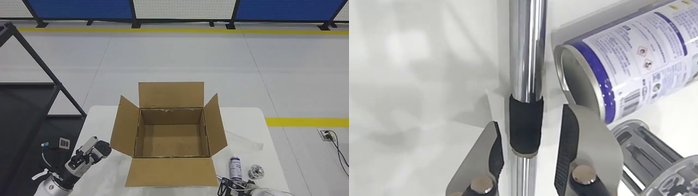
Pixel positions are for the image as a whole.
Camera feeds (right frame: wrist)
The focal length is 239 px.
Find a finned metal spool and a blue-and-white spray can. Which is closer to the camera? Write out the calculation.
Finned metal spool: pixel (665, 172), depth ~ 13.6 cm
Blue-and-white spray can: pixel (660, 41), depth ~ 10.7 cm
Comparison: 10.7 < 13.6
Answer: blue-and-white spray can
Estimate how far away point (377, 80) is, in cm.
10.9
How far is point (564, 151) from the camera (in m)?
0.10
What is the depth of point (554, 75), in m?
0.14
